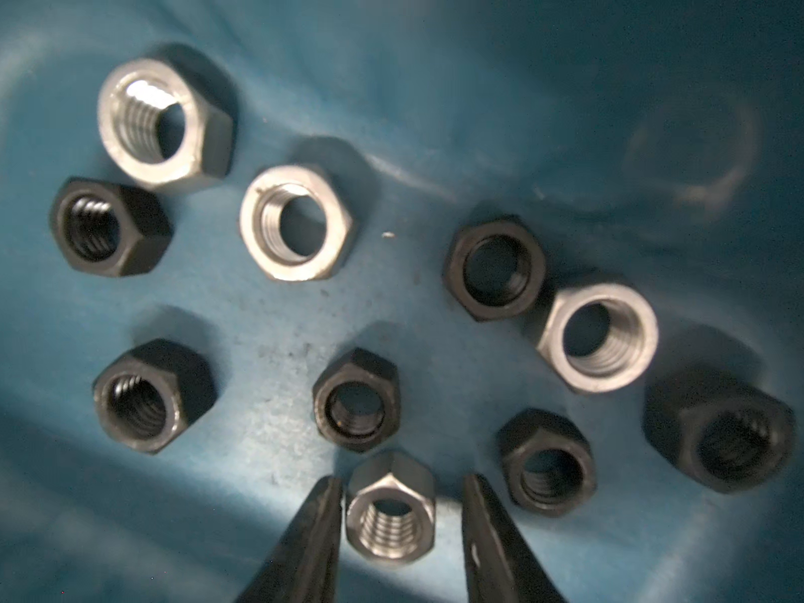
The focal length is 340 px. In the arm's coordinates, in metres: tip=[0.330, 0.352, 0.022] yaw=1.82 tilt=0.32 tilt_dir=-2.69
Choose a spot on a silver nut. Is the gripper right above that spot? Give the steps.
Silver nut: at (391, 514)
Going straight down, the gripper lands at: (403, 495)
Gap right in the image ≈ -0.004 m
Gap up in the image ≈ -0.007 m
Image right, in the arm's axes = (cos(yaw), sin(yaw)) = (cos(1.82), sin(1.82)) = (-0.247, 0.969)
Image up, in the arm's axes = (-sin(yaw), cos(yaw)) = (-0.969, -0.247)
Move = gap right × image right + gap up × image up = -0.004 × (-0.247, 0.969) + (-0.007) × (-0.969, -0.247) = (0.008, -0.002) m
New position = tip + move = (0.330, 0.352) + (0.008, -0.002) = (0.338, 0.350) m
Length of the move = √(0.008² + (-0.002)²) = 0.008 m
Lined up (within 0.02 m)? 0.008 < 0.02, so yes
